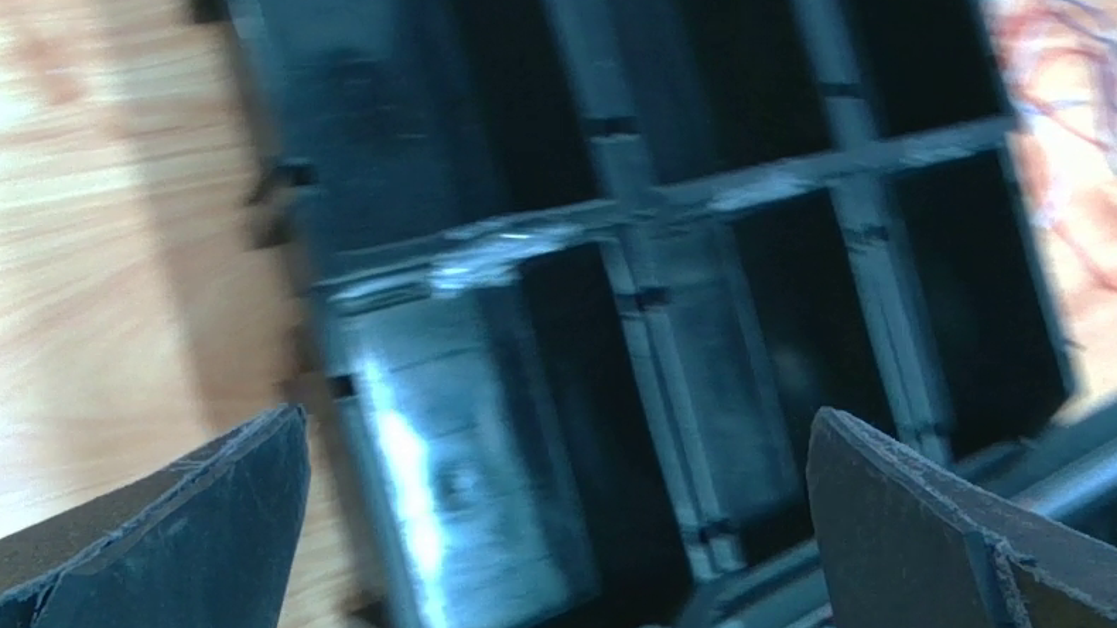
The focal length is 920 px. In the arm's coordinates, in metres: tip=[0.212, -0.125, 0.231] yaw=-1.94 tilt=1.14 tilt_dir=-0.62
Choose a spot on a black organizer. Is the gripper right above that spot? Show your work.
Black organizer: pixel (627, 156)
Spot straight below the gripper: (273, 465)
Error right in the image ≈ 0.099 m
Error up in the image ≈ 0.111 m
Image right, in the arm's axes = (cos(yaw), sin(yaw)) = (cos(-1.94), sin(-1.94)) = (-0.361, -0.933)
Image up, in the arm's axes = (-sin(yaw), cos(yaw)) = (0.933, -0.361)
Move = error right × image right + error up × image up = 0.099 × (-0.361, -0.933) + 0.111 × (0.933, -0.361) = (0.068, -0.132) m
New position = tip + move = (0.212, -0.125) + (0.068, -0.132) = (0.280, -0.257) m
Distance to move = √(0.068² + (-0.132)²) = 0.148 m
Lined up (within 0.02 m)? 0.148 ≥ 0.02, so no
